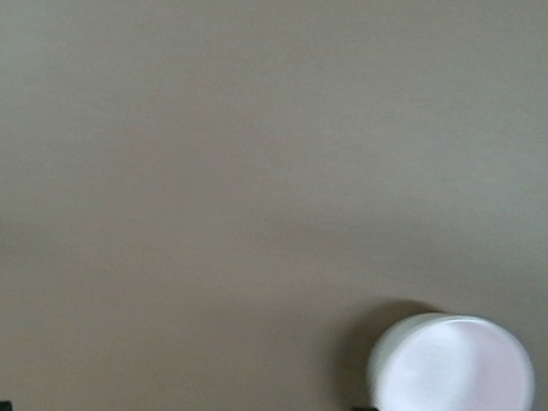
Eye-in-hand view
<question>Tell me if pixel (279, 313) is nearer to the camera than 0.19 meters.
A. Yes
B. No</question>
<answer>B</answer>
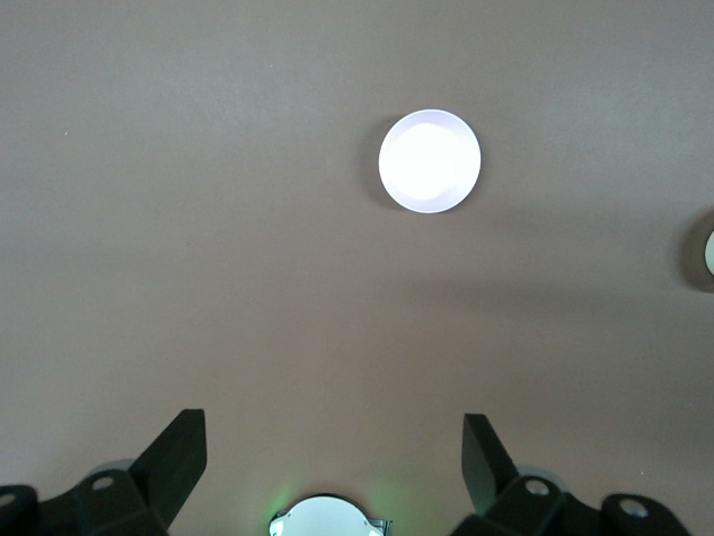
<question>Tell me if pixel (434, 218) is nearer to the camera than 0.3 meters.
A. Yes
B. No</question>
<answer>B</answer>
